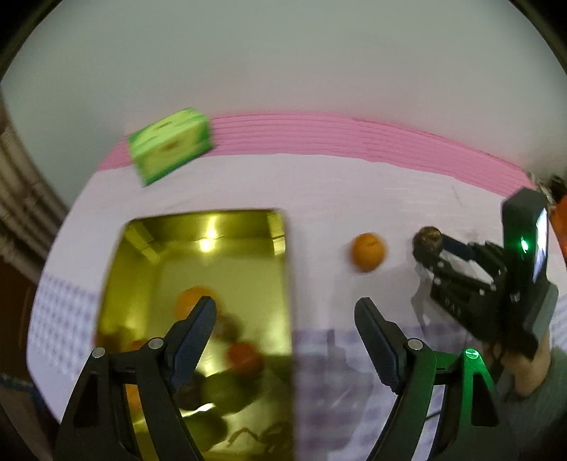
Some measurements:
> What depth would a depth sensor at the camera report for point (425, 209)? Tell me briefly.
Close to 26 cm.
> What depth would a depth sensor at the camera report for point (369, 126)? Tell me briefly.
Close to 37 cm.
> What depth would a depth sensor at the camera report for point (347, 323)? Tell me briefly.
Close to 18 cm.
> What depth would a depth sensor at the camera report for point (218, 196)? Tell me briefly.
Close to 27 cm.
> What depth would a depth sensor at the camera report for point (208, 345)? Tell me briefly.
Close to 17 cm.
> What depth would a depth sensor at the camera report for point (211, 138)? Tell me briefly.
Close to 31 cm.
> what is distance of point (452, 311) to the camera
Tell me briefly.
Roughly 13 cm.
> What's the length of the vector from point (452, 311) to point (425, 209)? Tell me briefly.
Somewhere around 17 cm.
